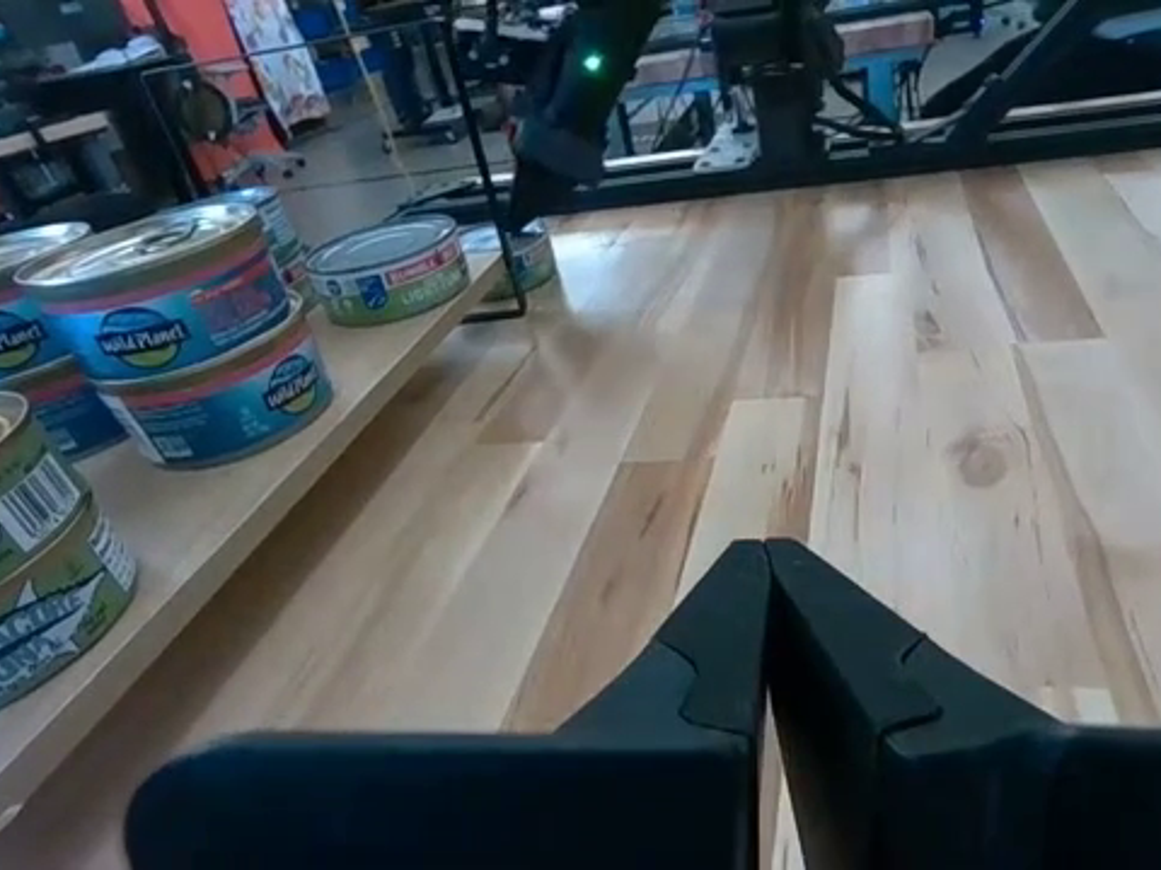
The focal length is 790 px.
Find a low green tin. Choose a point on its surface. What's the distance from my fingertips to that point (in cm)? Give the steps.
Where the fingertips would meet: at (772, 580), depth ≈ 11.0 cm
Low green tin: at (388, 267), depth ≈ 41.2 cm
Forward = object depth - fingertip depth = 41.2 - 11.0 = 30.2 cm
Right of the fingertips ≈ -17.4 cm
Down from the fingertips ≈ -11.2 cm
Distance = √(forward² + right² + down²) = √(30.2² + (-17.4)² + (-11.2)²) = 36.6 cm
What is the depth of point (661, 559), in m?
0.293
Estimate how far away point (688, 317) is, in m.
0.473
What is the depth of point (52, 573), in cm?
22.3
